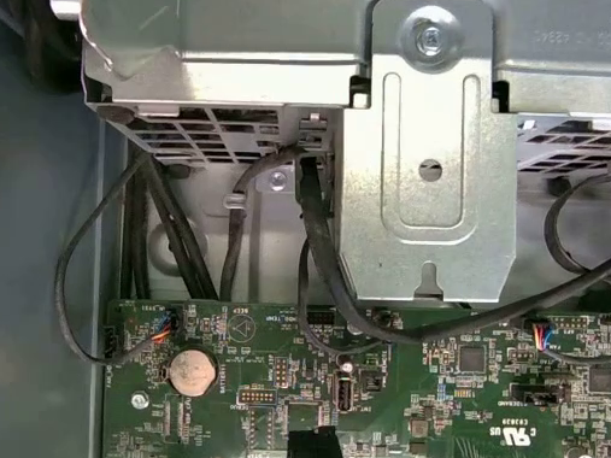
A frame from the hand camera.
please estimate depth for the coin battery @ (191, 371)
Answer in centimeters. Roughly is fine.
It's roughly 20 centimeters from the lens.

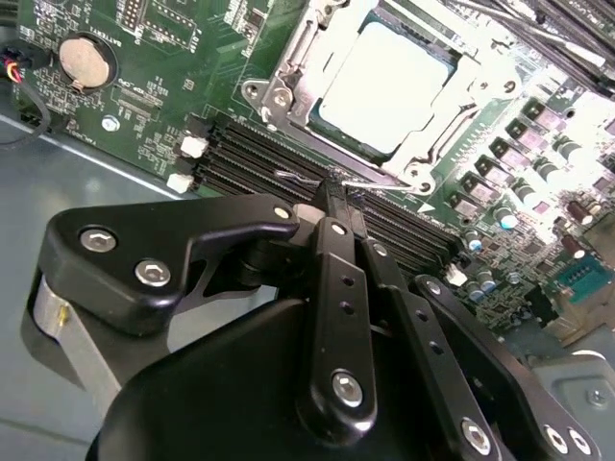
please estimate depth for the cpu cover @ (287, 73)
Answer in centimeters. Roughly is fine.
It's roughly 16 centimeters from the lens.

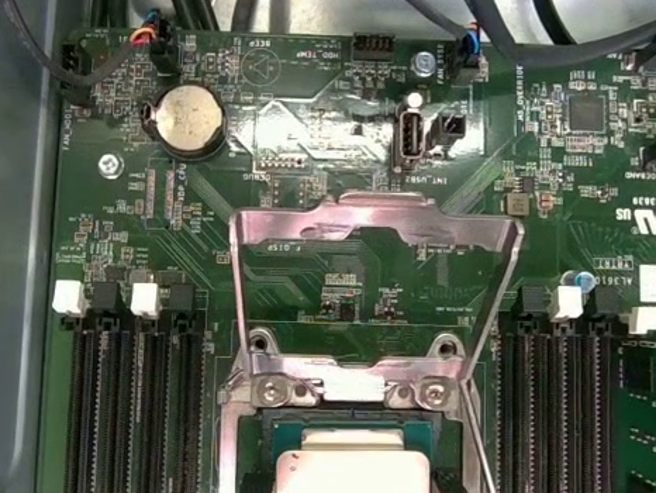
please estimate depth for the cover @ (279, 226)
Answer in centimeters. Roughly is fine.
It's roughly 11 centimeters from the lens.

